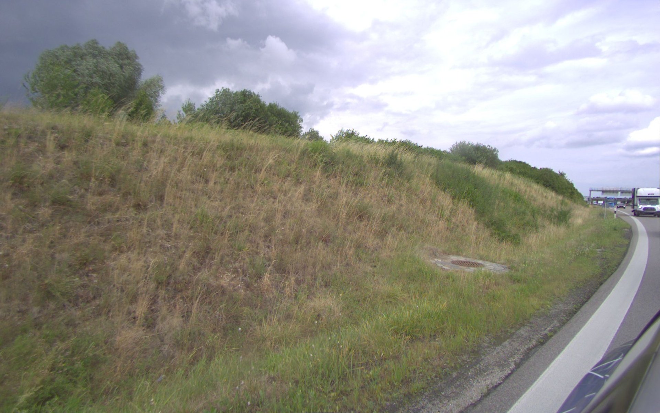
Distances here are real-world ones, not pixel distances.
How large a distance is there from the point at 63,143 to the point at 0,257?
3268 mm

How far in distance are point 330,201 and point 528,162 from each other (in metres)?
75.0

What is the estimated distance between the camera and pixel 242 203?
25.2ft

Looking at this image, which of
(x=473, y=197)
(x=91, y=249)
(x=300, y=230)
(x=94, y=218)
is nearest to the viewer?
(x=91, y=249)

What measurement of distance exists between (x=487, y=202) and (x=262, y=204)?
12.3 m

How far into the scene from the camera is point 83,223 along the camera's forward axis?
5388 millimetres

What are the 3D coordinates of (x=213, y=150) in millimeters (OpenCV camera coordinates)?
(-3031, -1337, 9219)

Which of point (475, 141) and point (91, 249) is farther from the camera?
point (475, 141)

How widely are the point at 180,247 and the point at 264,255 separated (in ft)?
4.99

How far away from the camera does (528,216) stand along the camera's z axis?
17.3 meters

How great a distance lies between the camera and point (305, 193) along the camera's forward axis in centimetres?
965

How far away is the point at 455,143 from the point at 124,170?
57671 mm

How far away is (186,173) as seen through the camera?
7600 millimetres

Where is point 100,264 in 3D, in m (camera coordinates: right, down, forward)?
(-3.25, 0.86, 4.92)

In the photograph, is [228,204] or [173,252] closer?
[173,252]

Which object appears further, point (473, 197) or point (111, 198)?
point (473, 197)

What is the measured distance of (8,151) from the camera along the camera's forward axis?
598 cm

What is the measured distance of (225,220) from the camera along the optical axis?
277 inches

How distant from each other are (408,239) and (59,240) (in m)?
7.67

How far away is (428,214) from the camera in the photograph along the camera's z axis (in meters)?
11.9

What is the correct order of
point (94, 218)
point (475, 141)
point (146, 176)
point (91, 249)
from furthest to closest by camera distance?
point (475, 141), point (146, 176), point (94, 218), point (91, 249)

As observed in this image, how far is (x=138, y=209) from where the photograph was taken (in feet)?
20.4

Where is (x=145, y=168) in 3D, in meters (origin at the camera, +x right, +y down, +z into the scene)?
(-3.84, -0.70, 7.28)
